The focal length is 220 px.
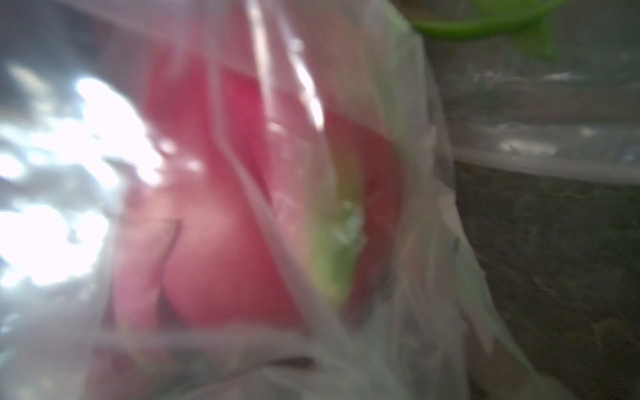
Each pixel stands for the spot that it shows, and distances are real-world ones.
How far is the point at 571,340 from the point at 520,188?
1.98 inches

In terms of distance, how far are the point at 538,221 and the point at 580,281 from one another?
2.1 centimetres

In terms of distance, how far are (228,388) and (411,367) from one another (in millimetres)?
66

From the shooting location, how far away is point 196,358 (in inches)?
2.89

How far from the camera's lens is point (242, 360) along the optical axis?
0.071 m

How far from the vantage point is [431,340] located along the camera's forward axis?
0.092m

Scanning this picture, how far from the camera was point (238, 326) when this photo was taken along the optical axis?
0.076 m

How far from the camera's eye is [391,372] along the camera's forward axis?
7.5cm

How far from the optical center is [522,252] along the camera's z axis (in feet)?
0.280

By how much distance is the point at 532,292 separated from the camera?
0.270 feet

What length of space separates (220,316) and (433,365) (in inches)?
2.70

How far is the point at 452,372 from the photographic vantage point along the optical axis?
0.288 feet

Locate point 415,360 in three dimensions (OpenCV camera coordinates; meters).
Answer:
(0.032, 0.050, 0.072)

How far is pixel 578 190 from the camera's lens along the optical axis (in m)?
0.080

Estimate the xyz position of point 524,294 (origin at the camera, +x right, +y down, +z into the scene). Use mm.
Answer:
(78, 34, 83)

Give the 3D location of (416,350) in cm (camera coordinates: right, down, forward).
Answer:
(3.2, 4.6, 7.2)
